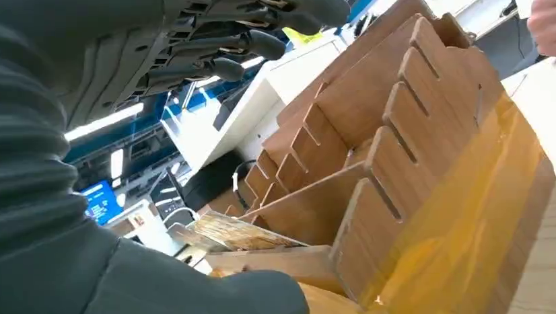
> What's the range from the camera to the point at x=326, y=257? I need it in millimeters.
I'd say 91 millimeters.
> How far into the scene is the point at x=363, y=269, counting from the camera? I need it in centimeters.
It's about 9.0 centimeters away.
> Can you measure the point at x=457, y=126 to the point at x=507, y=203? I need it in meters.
My estimate is 0.043 meters.
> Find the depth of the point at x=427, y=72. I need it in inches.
Depth: 5.0 inches.
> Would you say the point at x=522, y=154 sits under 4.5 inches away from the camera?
no
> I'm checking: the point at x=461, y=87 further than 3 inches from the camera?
yes
